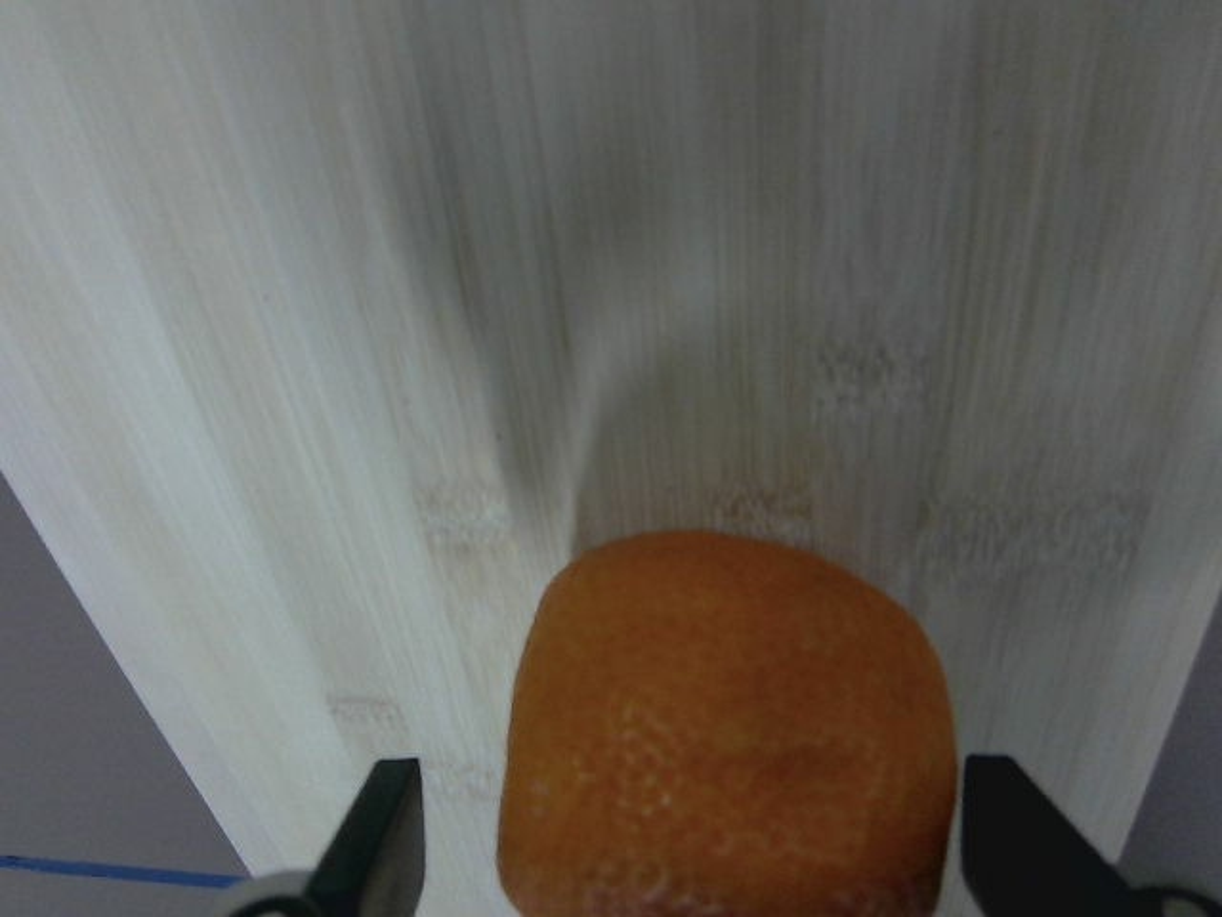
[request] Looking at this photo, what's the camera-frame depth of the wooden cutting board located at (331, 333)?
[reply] 15.4 centimeters
